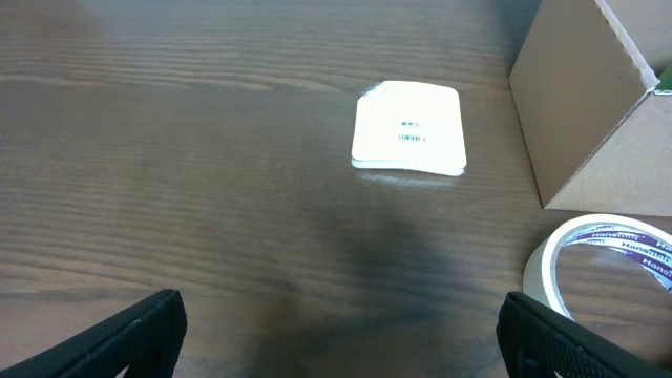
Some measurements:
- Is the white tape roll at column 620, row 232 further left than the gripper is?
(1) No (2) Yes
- 1
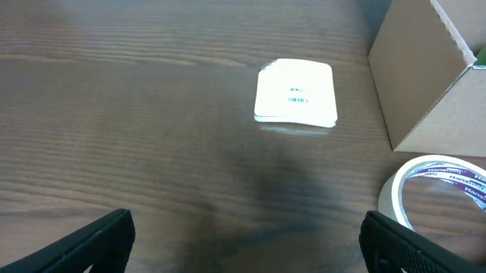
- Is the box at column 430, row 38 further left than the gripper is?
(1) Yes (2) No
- 2
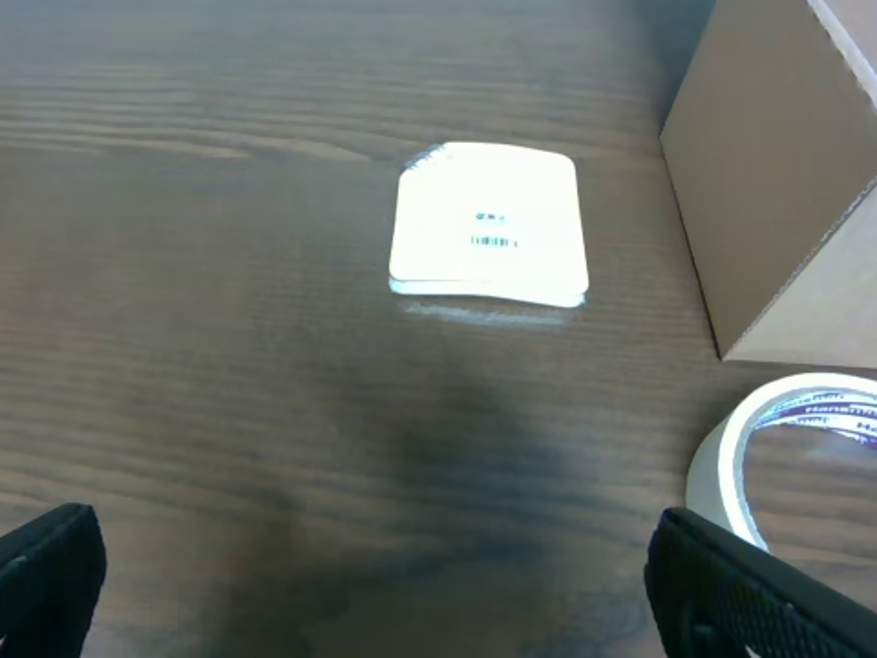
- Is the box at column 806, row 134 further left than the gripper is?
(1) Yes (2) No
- 2
